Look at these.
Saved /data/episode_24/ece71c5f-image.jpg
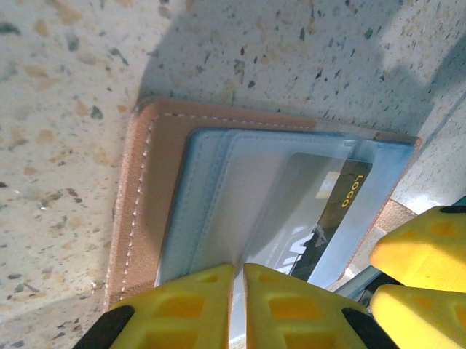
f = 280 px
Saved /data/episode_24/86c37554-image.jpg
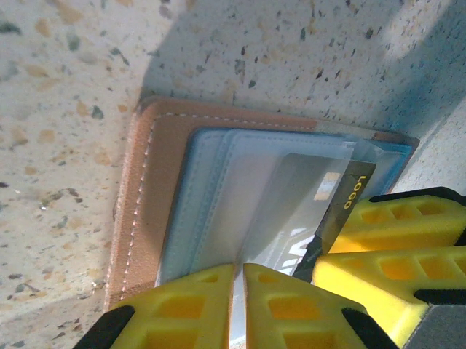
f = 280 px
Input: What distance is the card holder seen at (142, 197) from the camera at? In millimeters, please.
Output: About 63 mm
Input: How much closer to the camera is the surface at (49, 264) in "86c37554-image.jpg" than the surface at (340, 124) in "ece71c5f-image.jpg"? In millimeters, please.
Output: 43 mm
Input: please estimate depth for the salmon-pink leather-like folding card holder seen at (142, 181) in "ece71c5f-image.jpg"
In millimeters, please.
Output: About 61 mm
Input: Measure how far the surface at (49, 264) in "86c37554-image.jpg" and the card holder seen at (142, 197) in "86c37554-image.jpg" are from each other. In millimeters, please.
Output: About 26 mm
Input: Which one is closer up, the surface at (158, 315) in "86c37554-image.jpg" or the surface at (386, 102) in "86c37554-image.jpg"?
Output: The surface at (158, 315) in "86c37554-image.jpg"
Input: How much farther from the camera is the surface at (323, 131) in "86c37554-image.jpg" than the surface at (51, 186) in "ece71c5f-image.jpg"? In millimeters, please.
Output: 41 mm
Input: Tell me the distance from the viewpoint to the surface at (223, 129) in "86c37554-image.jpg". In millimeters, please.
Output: About 66 mm
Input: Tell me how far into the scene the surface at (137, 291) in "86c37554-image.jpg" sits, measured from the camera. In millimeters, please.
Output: About 77 mm
